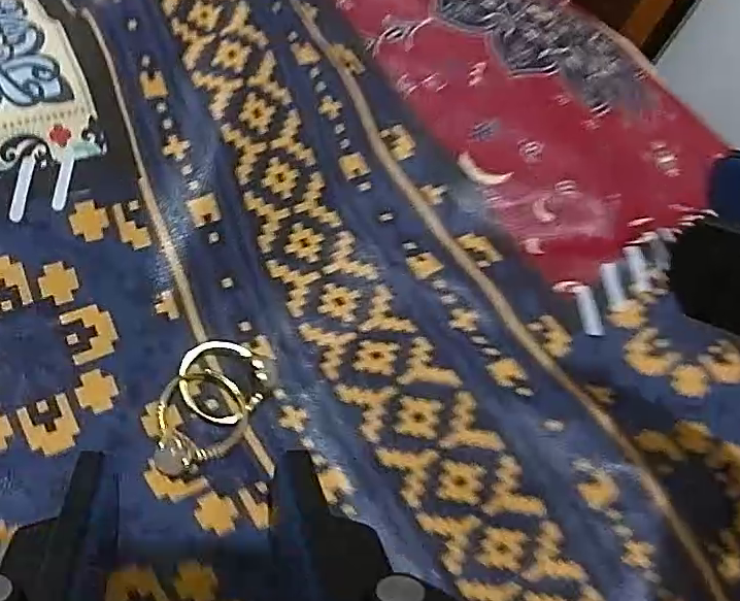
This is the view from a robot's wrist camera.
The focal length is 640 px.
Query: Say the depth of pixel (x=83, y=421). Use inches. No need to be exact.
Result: 5
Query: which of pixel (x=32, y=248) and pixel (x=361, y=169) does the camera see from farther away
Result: pixel (x=361, y=169)
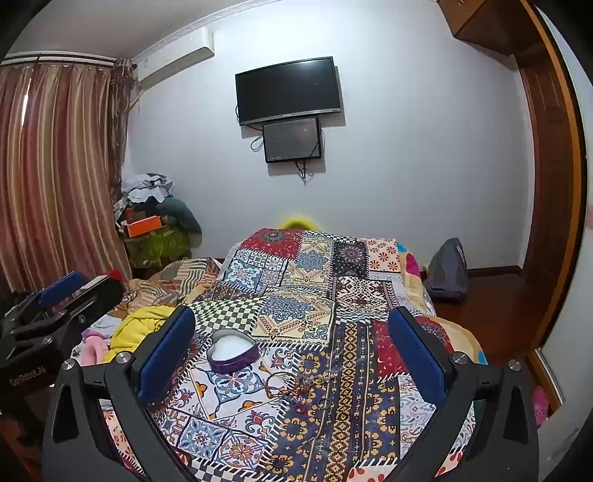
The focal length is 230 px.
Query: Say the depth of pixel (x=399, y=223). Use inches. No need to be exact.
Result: 61
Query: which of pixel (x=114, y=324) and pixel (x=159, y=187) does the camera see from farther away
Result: pixel (x=159, y=187)
